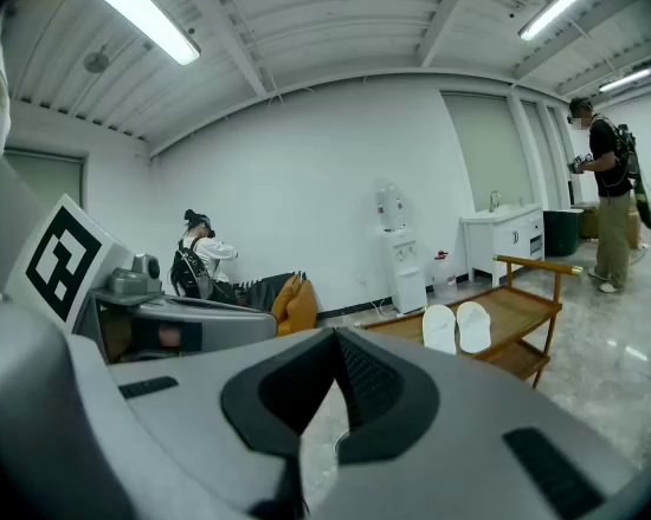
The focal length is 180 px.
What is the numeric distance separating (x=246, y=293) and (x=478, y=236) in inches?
102.60

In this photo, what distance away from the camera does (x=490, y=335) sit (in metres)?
0.385

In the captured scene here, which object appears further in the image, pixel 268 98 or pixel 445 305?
pixel 268 98

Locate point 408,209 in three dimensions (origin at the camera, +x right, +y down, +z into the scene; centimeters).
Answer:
(90.8, -53.9, 175.8)

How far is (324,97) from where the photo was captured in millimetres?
1564

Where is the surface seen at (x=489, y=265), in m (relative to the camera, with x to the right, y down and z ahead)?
(1.719, 0.096, 1.453)

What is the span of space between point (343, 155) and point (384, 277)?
1.422m

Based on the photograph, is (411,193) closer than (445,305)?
No

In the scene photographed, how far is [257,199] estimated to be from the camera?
186.8 centimetres

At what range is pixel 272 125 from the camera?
1.681 metres

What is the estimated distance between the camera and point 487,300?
0.534 metres

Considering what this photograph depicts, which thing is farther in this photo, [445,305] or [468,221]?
[468,221]

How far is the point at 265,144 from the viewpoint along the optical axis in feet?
5.689

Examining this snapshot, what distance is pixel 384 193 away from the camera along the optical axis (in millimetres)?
1567

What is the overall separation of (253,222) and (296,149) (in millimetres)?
952

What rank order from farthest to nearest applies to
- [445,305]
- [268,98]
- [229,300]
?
1. [268,98]
2. [229,300]
3. [445,305]

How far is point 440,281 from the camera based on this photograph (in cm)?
171.4

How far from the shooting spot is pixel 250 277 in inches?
81.37

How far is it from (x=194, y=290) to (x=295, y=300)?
0.809 m

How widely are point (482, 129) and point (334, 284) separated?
292.6cm

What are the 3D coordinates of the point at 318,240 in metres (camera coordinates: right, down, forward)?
(-0.071, -0.211, 1.909)

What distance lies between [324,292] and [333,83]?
2.511m

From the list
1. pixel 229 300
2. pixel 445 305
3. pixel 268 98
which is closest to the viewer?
pixel 445 305
